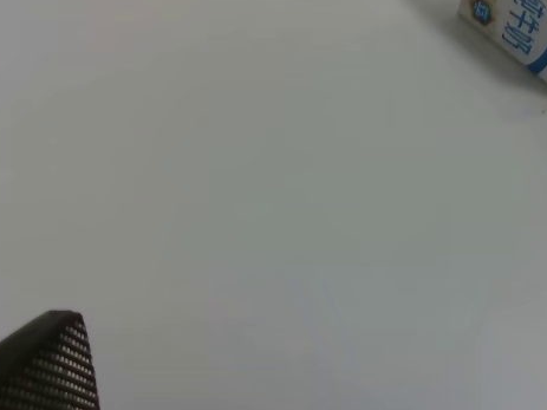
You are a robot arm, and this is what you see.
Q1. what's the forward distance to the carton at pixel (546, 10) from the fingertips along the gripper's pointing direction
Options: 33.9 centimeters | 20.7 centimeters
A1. 33.9 centimeters

